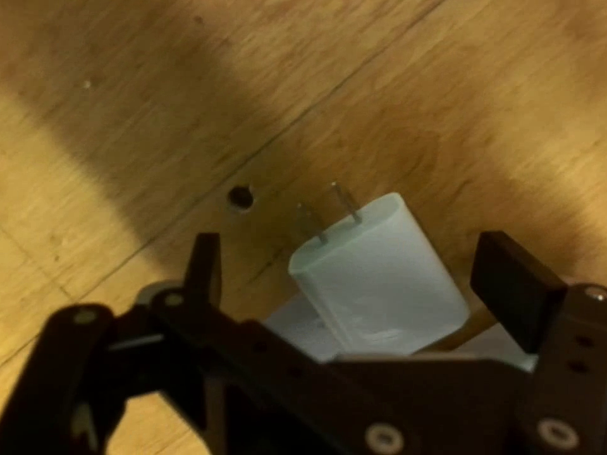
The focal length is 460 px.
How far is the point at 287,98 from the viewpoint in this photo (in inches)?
6.23

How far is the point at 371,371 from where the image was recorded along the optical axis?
9.2 centimetres

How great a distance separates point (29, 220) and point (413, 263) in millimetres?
144

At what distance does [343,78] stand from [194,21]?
0.174ft

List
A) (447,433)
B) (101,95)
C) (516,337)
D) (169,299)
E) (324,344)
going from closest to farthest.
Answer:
(447,433), (169,299), (516,337), (101,95), (324,344)

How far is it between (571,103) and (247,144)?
10.7cm

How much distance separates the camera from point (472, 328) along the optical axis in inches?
6.94

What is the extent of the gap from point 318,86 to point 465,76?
4.7 cm

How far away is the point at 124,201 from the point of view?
6.70 inches

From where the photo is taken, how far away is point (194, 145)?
0.163m

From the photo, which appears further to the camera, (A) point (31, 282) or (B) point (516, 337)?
(A) point (31, 282)

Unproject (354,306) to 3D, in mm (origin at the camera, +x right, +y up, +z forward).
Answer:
(17, -27, 158)

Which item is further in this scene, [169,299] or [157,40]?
[157,40]

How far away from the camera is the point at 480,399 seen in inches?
3.39

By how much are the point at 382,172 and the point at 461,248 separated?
1.56 inches

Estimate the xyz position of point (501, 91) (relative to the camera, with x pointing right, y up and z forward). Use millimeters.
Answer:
(64, 44, 156)

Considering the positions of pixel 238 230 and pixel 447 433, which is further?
pixel 238 230

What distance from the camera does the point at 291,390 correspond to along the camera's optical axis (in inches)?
3.01

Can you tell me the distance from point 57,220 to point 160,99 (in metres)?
0.063

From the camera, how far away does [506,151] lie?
0.161 meters

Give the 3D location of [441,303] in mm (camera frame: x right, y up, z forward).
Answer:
(46, -25, 158)

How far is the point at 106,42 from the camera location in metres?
0.155

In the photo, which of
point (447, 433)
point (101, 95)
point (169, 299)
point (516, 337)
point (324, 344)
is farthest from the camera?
point (324, 344)
